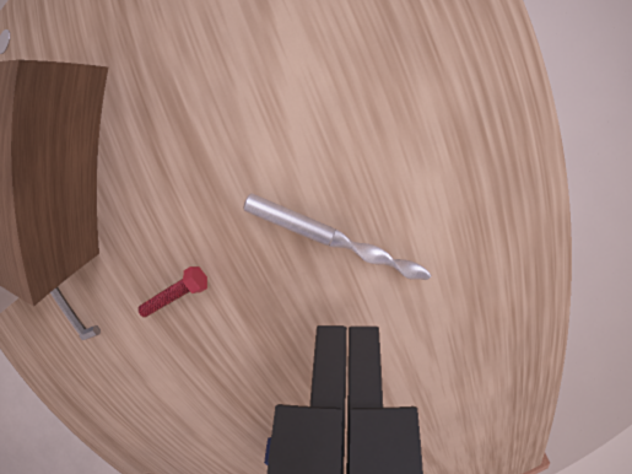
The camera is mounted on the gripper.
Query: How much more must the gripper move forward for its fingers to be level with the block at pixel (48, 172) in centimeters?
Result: Around 3.2 centimeters
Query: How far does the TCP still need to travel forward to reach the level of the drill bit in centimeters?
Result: Around 5.8 centimeters
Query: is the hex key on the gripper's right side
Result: No
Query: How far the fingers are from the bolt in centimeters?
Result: Around 10.6 centimeters
